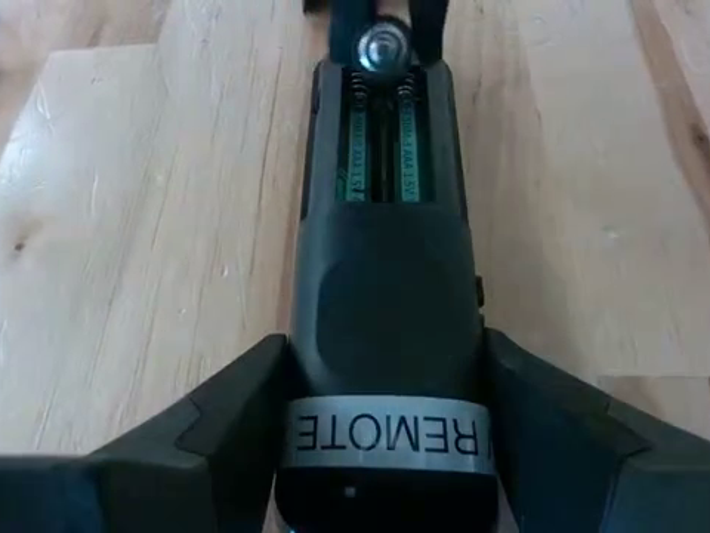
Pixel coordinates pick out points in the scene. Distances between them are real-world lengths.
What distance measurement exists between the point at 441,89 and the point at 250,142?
6.1cm

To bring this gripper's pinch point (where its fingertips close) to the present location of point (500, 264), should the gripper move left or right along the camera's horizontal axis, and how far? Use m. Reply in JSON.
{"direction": "right", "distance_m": 0.033}

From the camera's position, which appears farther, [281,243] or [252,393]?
[281,243]

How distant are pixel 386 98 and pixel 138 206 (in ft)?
0.264

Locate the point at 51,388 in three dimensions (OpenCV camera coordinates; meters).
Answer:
(-0.077, 0.031, 0.117)

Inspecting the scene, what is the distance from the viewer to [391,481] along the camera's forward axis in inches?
3.13

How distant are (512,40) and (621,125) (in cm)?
4.8

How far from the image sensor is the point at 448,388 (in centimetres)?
8.7

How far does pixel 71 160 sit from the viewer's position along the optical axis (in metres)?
0.154

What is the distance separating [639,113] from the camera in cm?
14.7

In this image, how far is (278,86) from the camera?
0.163m

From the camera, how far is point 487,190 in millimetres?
137

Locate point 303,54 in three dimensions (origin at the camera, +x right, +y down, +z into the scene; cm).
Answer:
(-1.8, -7.6, 17.0)

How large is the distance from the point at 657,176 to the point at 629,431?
97 mm

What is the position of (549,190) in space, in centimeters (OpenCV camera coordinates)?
(5.4, -2.1, 13.6)

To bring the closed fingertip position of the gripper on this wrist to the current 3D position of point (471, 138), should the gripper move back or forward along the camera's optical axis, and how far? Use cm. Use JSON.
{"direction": "forward", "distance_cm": 3.7}

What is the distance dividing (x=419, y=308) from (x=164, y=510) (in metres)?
0.060

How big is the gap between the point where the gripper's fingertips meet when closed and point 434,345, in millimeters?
22

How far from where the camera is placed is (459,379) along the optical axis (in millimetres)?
88

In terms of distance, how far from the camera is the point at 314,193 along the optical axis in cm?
11.3

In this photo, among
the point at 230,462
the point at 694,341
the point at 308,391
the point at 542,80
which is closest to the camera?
the point at 230,462

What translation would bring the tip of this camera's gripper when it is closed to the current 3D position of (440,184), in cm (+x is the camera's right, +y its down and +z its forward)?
(1.5, -3.9, 0.2)

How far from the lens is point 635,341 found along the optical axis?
4.49 inches

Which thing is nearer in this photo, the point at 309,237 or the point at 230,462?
the point at 230,462

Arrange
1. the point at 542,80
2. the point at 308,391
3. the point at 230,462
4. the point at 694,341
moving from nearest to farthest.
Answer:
1. the point at 230,462
2. the point at 308,391
3. the point at 694,341
4. the point at 542,80
